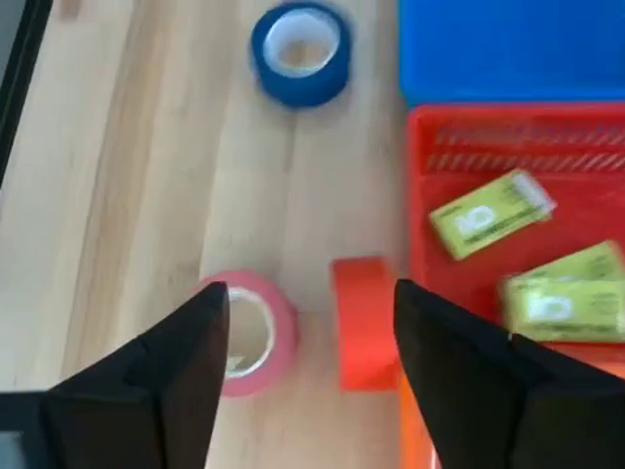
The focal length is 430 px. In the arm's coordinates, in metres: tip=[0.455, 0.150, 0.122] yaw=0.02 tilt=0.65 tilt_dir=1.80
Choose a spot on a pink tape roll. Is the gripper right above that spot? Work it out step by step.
Pink tape roll: at (251, 288)
Spot straight below the gripper: (333, 327)
Gap right in the picture ≈ -0.043 m
Gap up in the picture ≈ 0.022 m
Picture right, in the arm's axes = (cos(yaw), sin(yaw)) = (cos(0.02), sin(0.02)) = (1.000, 0.020)
Picture up, in the arm's axes = (-sin(yaw), cos(yaw)) = (-0.020, 1.000)
Move = gap right · picture right + gap up · picture up = -0.043 · (1.000, 0.020) + 0.022 · (-0.020, 1.000) = (-0.043, 0.021) m
Target = tip + move = (0.455, 0.150) + (-0.043, 0.021) = (0.412, 0.171) m
Length of the move = √((-0.043)² + 0.021²) = 0.048 m
Lined up (within 0.02 m)? 0.048 ≥ 0.02, so no
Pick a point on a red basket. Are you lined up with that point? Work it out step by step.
Red basket: at (608, 154)
Spot straight below the gripper: (333, 327)
Gap right in the picture ≈ 0.141 m
Gap up in the picture ≈ 0.087 m
Picture right, in the arm's axes = (cos(yaw), sin(yaw)) = (cos(0.02), sin(0.02)) = (1.000, 0.020)
Picture up, in the arm's axes = (-sin(yaw), cos(yaw)) = (-0.020, 1.000)
Move = gap right · picture right + gap up · picture up = 0.141 · (1.000, 0.020) + 0.087 · (-0.020, 1.000) = (0.139, 0.090) m
Target = tip + move = (0.455, 0.150) + (0.139, 0.090) = (0.594, 0.240) m
Length of the move = √(0.139² + 0.090²) = 0.166 m
Lined up (within 0.02 m)? 0.166 ≥ 0.02, so no
